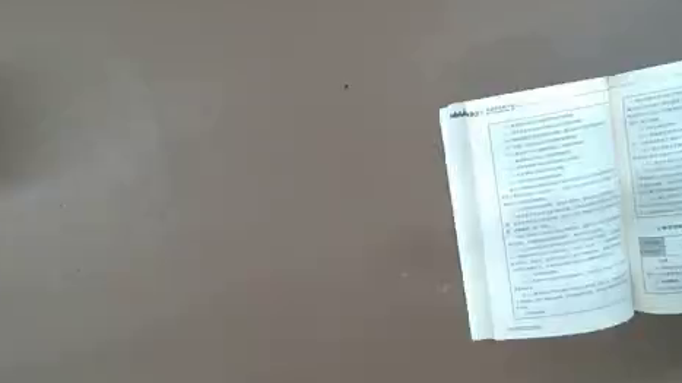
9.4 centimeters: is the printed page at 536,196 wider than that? Yes
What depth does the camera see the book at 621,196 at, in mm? Around 552 millimeters
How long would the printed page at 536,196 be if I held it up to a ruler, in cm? Around 23.6 centimeters
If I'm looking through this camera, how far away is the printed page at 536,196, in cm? Around 52.9 centimeters
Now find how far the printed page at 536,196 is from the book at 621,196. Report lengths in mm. Around 95 millimeters
